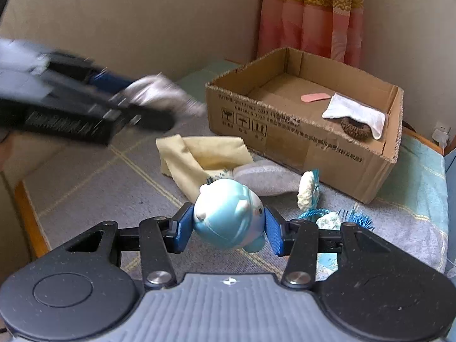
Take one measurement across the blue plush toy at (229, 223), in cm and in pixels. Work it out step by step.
Physical size ≈ 3.9 cm
Endpoints: (225, 248), (236, 181)
Size in pixels = sqrt((236 - 225)^2 + (248 - 181)^2) = 68 px
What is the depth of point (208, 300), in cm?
4.6
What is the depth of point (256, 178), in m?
0.25
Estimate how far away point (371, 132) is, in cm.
30.9
